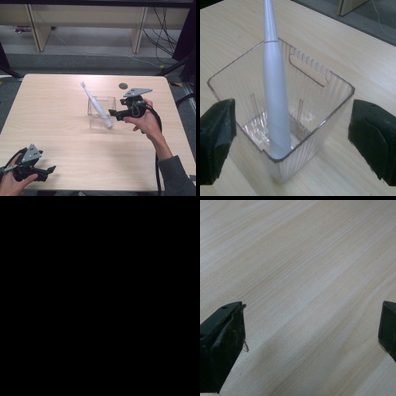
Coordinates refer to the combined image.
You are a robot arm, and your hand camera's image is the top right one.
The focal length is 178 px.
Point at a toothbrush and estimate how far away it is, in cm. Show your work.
Pixel: (274, 101)
Opposite edges: (264, 80), (285, 78)
Apparent size = sqrt((285 - 264)^2 + (80 - 78)^2) = 21 px
Real size: about 2.2 cm
Depth = focal length * real size / apparent size = 178 * 2.2 / 21 = 18.6 cm
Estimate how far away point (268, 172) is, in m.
0.218
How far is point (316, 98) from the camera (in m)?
0.192
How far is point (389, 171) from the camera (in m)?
0.069
